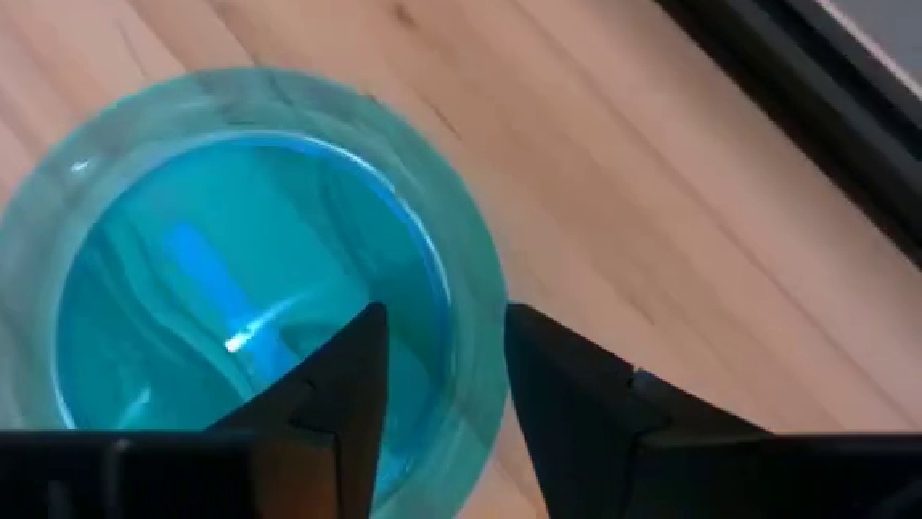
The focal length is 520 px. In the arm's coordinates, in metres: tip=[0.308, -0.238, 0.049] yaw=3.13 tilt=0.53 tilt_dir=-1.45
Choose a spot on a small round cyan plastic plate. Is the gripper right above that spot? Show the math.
Small round cyan plastic plate: pixel (216, 262)
Where the gripper would land: (452, 321)
Error right in the picture ≈ -0.074 m
Error up in the picture ≈ 0.017 m
Picture right, in the arm's axes = (cos(yaw), sin(yaw)) = (cos(3.13), sin(3.13)) = (-1.000, 0.012)
Picture up, in the arm's axes = (-sin(yaw), cos(yaw)) = (-0.012, -1.000)
Move = error right × picture right + error up × picture up = -0.074 × (-1.000, 0.012) + 0.017 × (-0.012, -1.000) = (0.074, -0.018) m
New position = tip + move = (0.308, -0.238) + (0.074, -0.018) = (0.382, -0.256) m
Length of the move = √(0.074² + (-0.018)²) = 0.076 m
Lined up (within 0.02 m)? 0.076 ≥ 0.02, so no
